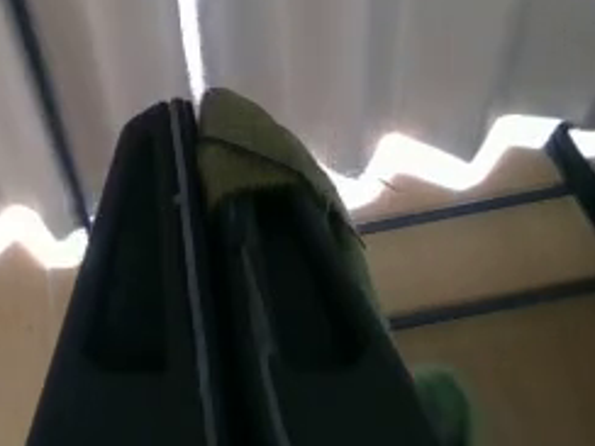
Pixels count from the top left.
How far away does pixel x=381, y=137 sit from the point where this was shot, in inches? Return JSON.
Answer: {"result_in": 51}
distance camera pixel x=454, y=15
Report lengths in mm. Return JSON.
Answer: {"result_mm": 1101}
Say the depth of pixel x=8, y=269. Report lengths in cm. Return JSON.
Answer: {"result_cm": 126}
